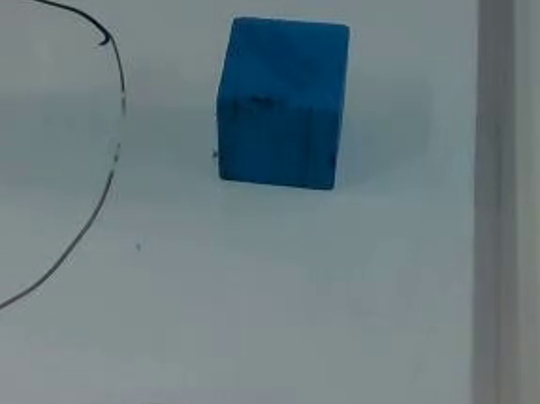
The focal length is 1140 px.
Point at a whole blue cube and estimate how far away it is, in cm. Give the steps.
Position in the image: (281, 100)
Edges: (272, 182), (288, 21)
Size in the image = √((288 − 272)² + (182 − 21)²) = 162 px
Actual size ≈ 6.6 cm
Depth = focal length × actual size / size in the image = 1140 × 6.6 / 162 = 46.4 cm
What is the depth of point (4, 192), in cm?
48.2
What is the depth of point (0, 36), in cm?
54.7
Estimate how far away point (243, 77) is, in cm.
44.8
